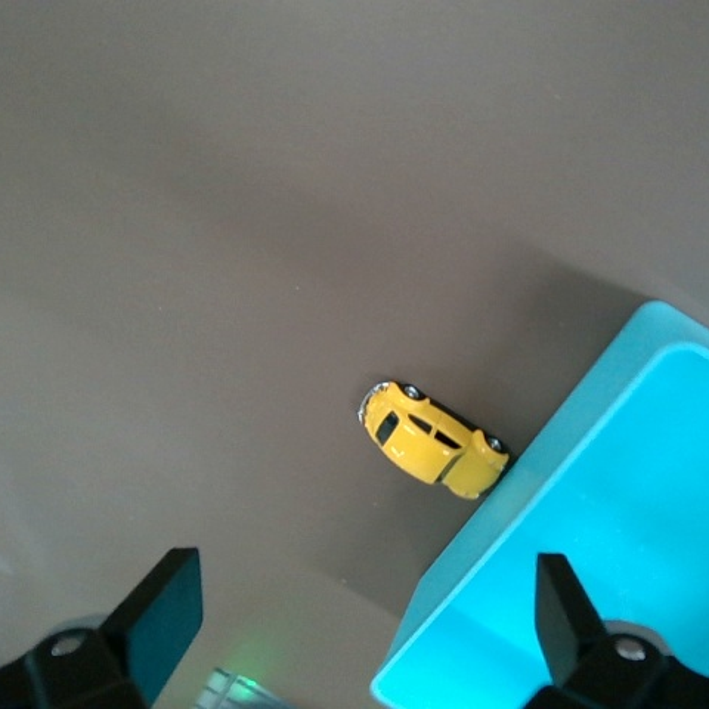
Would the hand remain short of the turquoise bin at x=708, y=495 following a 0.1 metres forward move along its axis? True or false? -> True
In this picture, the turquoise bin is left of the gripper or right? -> Right
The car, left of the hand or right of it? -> Right
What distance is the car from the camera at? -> 0.382 metres
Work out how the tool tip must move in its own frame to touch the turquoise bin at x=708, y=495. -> Right 0.216 metres / down 0.061 metres / forward 0.217 metres
